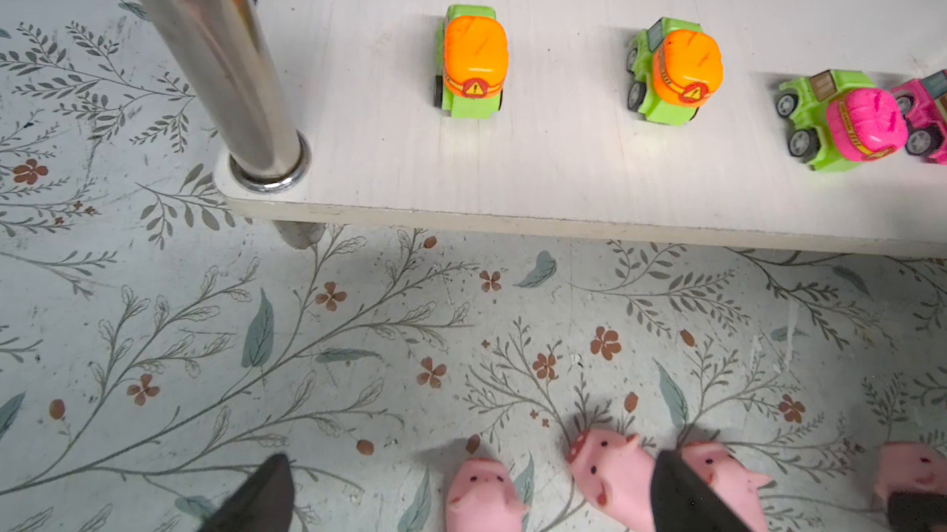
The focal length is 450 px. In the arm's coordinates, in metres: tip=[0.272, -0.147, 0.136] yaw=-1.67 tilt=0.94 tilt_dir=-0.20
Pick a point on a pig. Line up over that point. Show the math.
Pig: pixel (486, 512)
Going straight down, the gripper lands at: (430, 474)
Offset right in the picture ≈ 0.021 m
Offset up in the picture ≈ -0.012 m
Picture right, in the arm's axes = (cos(yaw), sin(yaw)) = (cos(-1.67), sin(-1.67)) = (-0.099, -0.995)
Picture up, in the arm's axes = (-sin(yaw), cos(yaw)) = (0.995, -0.099)
Move = offset right · picture right + offset up · picture up = 0.021 · (-0.099, -0.995) + (-0.012) · (0.995, -0.099) = (-0.014, -0.020) m
New position = tip + move = (0.272, -0.147) + (-0.014, -0.020) = (0.258, -0.167) m
Distance to move = √((-0.014)² + (-0.020)²) = 0.024 m
Lined up before moving (within 0.02 m)? 0.024 ≥ 0.02, so no
